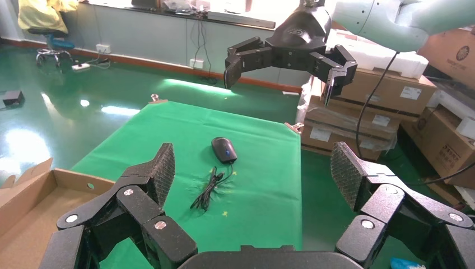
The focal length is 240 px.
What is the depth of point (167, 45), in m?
3.03
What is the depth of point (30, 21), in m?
2.73
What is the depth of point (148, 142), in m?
0.75
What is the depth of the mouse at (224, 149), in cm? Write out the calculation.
Actual size ≈ 5.7 cm
Opposite edges: (215, 154), (233, 145)
Size in pixels = √((233 − 215)² + (154 − 145)²) = 20 px
Depth = focal length × actual size / size in pixels = 240 × 5.7 / 20 = 68.4 cm
